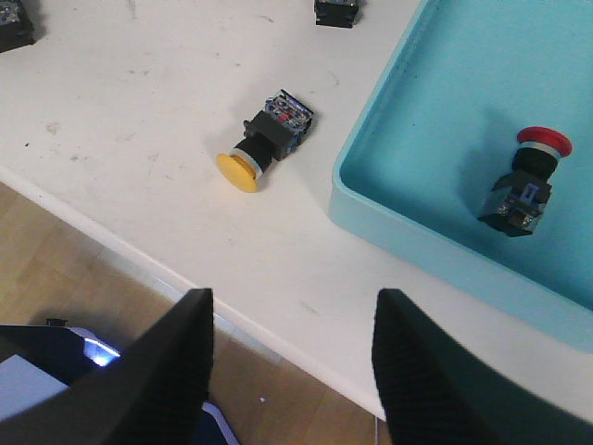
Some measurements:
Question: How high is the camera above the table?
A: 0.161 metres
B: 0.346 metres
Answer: B

